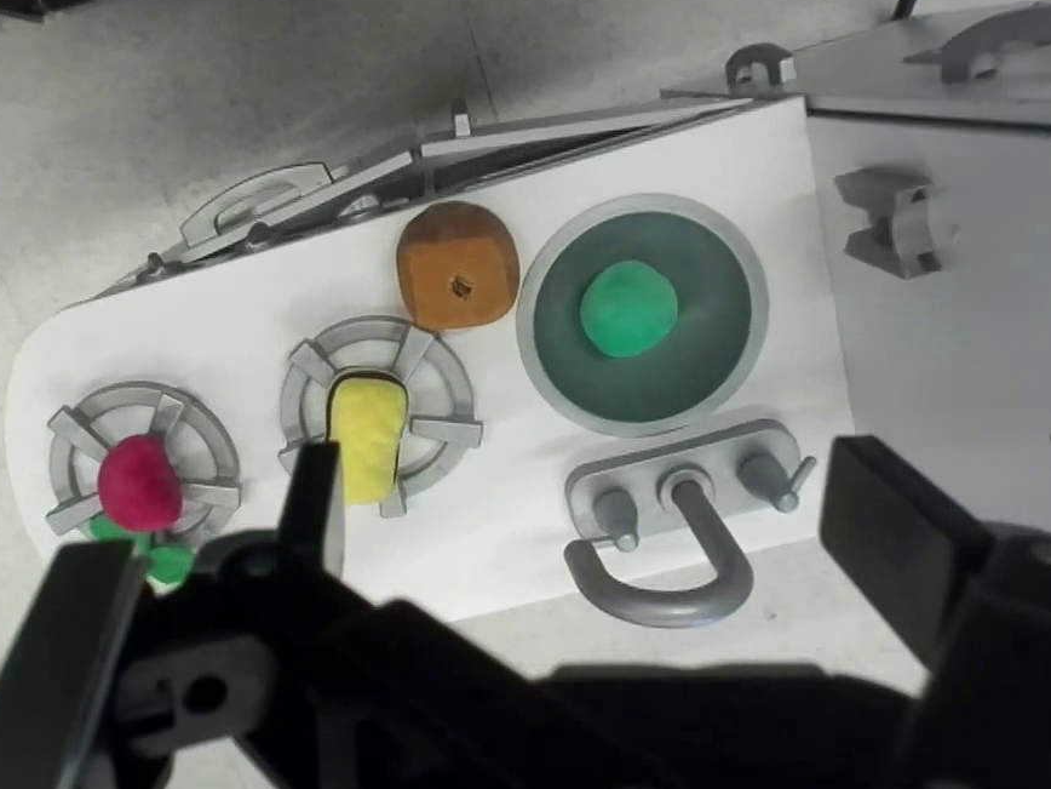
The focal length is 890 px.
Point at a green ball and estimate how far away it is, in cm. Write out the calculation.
Location: (630, 310)
Edge pixels: (588, 339), (668, 278)
Span in the image = √((668 − 588)² + (339 − 278)²) = 101 px
Real span ≈ 6.4 cm
Distance from the camera = focal length × real span ÷ span in the image = 890 × 6.4 ÷ 101 = 56.4 cm
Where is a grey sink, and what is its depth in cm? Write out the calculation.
Location: (622, 400)
Edge pixels: (522, 357), (763, 273)
Span in the image = √((763 − 522)² + (357 − 273)²) = 255 px
Real span ≈ 16.1 cm
Distance from the camera = focal length × real span ÷ span in the image = 890 × 16.1 ÷ 255 = 56.2 cm
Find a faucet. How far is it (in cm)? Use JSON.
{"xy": [666, 607], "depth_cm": 47.0}
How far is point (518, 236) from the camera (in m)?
0.578
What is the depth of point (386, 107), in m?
0.980
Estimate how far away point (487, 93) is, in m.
0.973
